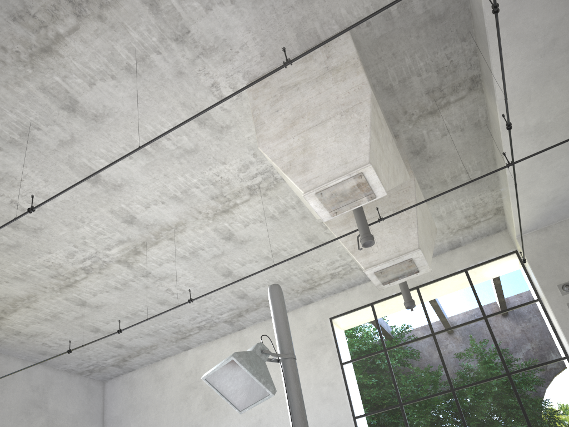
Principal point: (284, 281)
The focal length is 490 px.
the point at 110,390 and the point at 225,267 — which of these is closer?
the point at 225,267

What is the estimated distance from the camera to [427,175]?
11.6m

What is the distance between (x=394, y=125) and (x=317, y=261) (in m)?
5.09

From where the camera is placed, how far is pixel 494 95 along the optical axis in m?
8.87

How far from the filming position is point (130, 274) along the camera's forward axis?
43.1 feet

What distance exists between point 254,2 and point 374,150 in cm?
293

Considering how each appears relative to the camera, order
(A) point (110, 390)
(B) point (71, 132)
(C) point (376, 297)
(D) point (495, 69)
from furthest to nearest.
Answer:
1. (A) point (110, 390)
2. (C) point (376, 297)
3. (B) point (71, 132)
4. (D) point (495, 69)

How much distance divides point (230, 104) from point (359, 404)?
1942cm

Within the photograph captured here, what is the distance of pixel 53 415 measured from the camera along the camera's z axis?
16.7 metres

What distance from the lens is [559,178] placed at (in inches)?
446

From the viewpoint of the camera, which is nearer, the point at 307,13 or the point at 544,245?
the point at 307,13

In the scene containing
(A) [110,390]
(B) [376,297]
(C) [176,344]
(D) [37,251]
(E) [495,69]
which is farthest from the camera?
(A) [110,390]

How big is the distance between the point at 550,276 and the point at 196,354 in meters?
11.7

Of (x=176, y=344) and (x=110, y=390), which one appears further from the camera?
(x=110, y=390)

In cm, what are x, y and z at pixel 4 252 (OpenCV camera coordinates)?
(-656, -69, 1143)

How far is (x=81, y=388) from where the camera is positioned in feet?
60.0

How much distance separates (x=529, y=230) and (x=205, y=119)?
920 centimetres

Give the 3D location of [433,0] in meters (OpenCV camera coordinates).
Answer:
(2.38, -4.49, 7.80)

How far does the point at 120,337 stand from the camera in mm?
16297

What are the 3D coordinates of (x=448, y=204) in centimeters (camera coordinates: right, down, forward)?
(430, -201, 1281)

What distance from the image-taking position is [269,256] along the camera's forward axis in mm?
13523

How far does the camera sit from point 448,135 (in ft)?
34.6

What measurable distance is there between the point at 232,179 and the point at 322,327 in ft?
22.7
